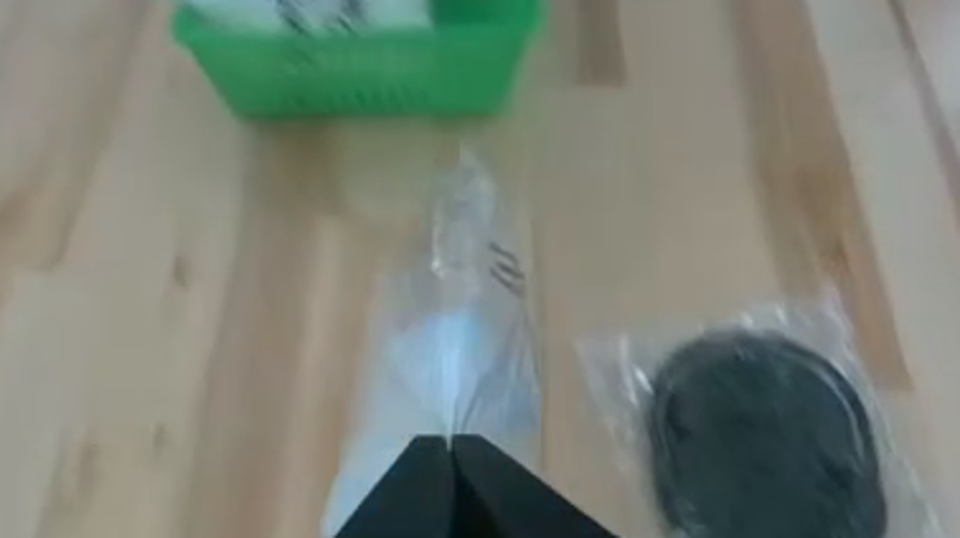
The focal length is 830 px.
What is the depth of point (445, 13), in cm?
41.6
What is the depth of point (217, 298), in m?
0.336
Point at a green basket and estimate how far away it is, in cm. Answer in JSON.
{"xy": [425, 72], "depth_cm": 34.7}
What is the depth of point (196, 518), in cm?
28.9
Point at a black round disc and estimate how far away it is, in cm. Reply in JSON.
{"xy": [765, 463], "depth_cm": 27.4}
